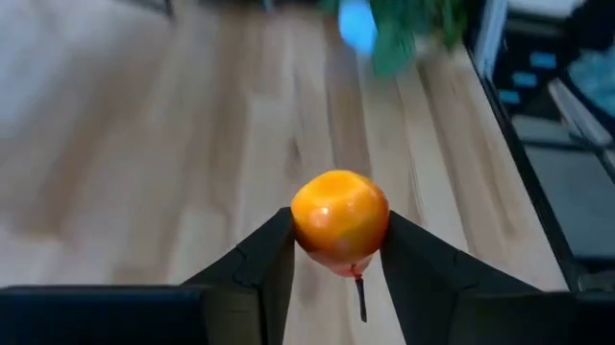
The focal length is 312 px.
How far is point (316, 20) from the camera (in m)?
0.460
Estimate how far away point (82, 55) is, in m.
0.345
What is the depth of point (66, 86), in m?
0.319
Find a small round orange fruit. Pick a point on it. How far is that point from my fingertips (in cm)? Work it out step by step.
Where the fingertips would meet: at (338, 229), depth ≈ 11.0 cm
Small round orange fruit: at (340, 220), depth ≈ 8.8 cm
Forward = object depth - fingertip depth = 8.8 - 11.0 = -2.2 cm
Right of the fingertips ≈ -0.1 cm
Down from the fingertips ≈ -0.6 cm
Straight-line distance = sqrt(forward^2 + right^2 + down^2) = sqrt((-2.2)^2 + (-0.1)^2 + (-0.6)^2) = 2.3 cm
